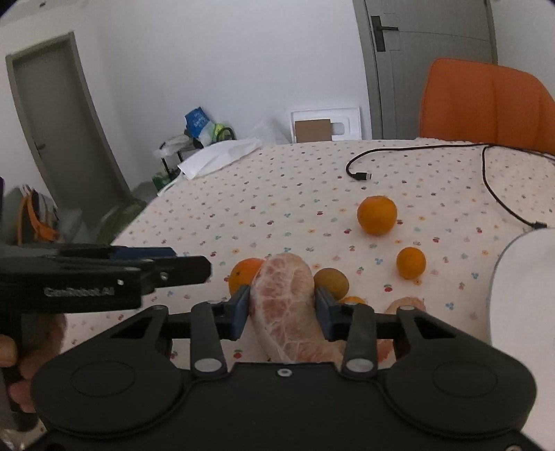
The distance from the camera to the point at (x=128, y=172) is 2.38 m.
The distance from the camera to the point at (x=177, y=121) is 1.91 m.
The distance from the camera to the point at (x=433, y=171) is 0.31 m.
The distance from the camera to the point at (x=286, y=114) is 1.64 m.
The distance from the camera to the point at (x=100, y=95) is 1.83 m.
The distance from the camera to the point at (x=282, y=12) is 1.18 m.
The camera is separated from the point at (x=347, y=205) by 0.29 m.
In the real scene, the point at (x=177, y=121) and the point at (x=347, y=205) are separated by 2.08 m, point to point.
